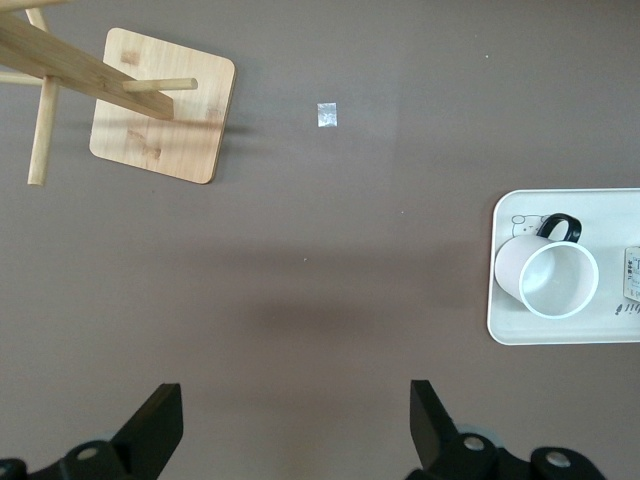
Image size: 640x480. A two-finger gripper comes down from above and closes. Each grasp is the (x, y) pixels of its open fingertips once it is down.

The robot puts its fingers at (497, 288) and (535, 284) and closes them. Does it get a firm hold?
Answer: Yes

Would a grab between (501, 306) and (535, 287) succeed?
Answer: Yes

